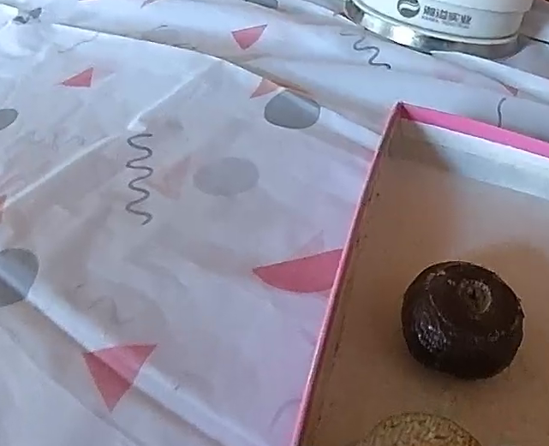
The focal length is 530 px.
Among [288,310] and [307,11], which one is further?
[307,11]

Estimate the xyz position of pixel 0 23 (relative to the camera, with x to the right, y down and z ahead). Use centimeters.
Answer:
(-25.8, -18.9, 41.3)

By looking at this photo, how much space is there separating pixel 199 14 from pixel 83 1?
0.427 ft

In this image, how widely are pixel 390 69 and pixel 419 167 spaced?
4.22 inches

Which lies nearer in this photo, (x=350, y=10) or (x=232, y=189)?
(x=232, y=189)

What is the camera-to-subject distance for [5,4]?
0.461m

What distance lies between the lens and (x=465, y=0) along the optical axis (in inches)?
13.92

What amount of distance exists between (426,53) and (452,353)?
11.79 inches

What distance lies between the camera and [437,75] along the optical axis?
1.075 feet

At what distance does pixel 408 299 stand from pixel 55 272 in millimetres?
138

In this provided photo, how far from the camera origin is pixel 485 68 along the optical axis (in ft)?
1.148

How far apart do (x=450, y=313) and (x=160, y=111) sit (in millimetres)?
203

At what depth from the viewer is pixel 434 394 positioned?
162 mm

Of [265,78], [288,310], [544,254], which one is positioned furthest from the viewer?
[265,78]

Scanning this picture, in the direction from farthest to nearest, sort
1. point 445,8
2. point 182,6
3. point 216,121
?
point 182,6 → point 445,8 → point 216,121

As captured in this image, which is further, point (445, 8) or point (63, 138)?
point (445, 8)

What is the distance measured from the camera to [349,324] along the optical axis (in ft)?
0.599

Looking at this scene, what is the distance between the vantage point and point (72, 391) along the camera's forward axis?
16.2cm

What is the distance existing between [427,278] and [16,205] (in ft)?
0.621

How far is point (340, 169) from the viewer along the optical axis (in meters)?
0.257

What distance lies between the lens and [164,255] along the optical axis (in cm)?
21.0

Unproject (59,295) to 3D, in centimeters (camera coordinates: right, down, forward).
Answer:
(-8.5, 2.4, 19.2)

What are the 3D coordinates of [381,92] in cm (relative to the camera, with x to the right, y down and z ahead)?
(6.1, -8.1, 31.0)
